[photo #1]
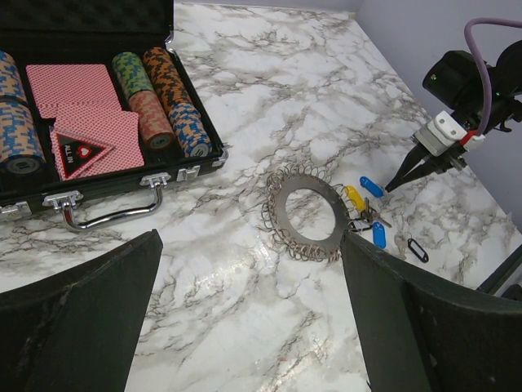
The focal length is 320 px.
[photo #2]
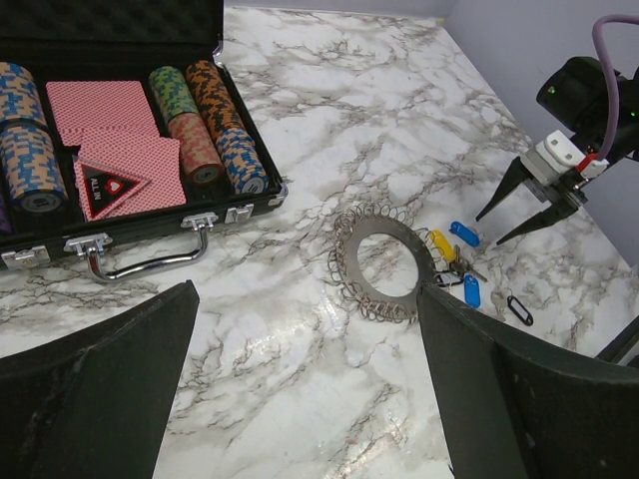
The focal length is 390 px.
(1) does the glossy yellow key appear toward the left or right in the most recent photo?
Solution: Right.
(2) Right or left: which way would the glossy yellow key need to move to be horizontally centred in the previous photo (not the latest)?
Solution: Left.
